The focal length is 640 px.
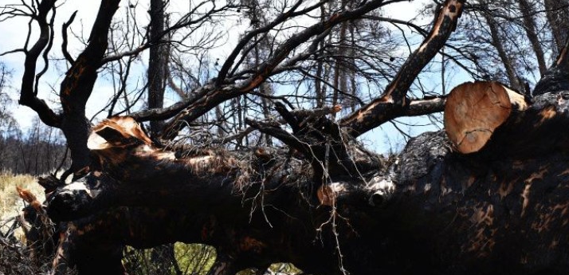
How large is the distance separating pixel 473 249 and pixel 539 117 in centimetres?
91

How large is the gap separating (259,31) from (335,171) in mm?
3394

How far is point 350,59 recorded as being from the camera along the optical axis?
8.79 m

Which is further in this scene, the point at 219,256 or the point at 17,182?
the point at 17,182

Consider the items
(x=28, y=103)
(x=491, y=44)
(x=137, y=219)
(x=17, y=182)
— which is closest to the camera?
(x=137, y=219)

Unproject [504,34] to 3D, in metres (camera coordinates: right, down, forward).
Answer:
(2.71, -1.27, 7.92)

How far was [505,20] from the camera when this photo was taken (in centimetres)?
776

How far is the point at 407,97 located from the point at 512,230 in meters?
1.78

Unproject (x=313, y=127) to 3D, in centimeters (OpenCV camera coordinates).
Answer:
(18, -6, 393)

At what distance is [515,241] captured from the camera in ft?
13.1

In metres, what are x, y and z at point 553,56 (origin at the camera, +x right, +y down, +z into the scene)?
(3.77, -1.14, 9.03)

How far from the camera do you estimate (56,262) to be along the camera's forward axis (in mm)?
5037

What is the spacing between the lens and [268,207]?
4.61m

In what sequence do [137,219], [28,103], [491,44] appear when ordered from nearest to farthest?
1. [137,219]
2. [28,103]
3. [491,44]

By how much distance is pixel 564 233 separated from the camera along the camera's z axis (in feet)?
12.7

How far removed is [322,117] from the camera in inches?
155

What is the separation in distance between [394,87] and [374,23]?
4.42 meters

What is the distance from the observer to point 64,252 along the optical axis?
512 cm

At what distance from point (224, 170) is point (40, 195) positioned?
484cm

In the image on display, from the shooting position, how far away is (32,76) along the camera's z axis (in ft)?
21.2

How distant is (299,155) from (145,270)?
2861 millimetres

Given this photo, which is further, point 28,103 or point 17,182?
point 17,182

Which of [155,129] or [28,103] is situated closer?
[28,103]
